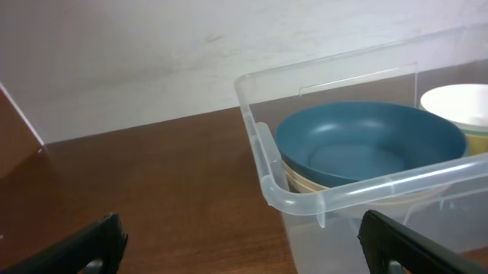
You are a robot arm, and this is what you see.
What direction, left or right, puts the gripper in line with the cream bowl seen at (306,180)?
Right

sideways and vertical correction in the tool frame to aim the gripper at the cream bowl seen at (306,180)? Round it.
Right: 6 cm, down: 8 cm

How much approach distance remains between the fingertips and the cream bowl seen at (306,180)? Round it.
14 cm

